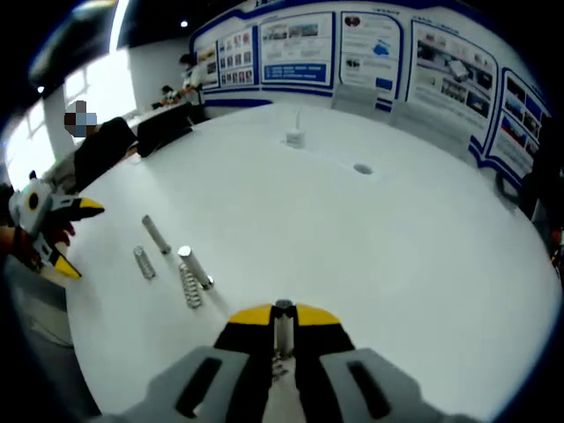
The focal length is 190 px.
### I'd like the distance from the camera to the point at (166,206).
0.266 metres

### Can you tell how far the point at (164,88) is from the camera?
2.216 metres

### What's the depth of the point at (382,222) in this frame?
0.239 metres

